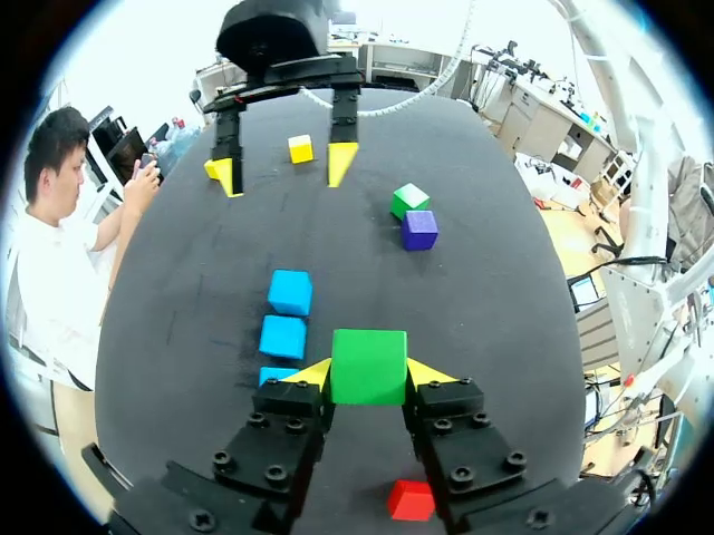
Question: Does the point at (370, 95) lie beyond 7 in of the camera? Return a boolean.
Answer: true

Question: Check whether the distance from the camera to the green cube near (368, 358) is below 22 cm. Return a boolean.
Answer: true

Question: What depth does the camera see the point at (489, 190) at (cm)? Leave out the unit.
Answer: 31.1

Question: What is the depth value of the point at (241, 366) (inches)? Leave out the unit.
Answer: 7.2

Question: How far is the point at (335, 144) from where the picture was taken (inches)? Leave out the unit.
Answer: 6.1

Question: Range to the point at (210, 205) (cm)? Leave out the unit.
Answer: 27.3

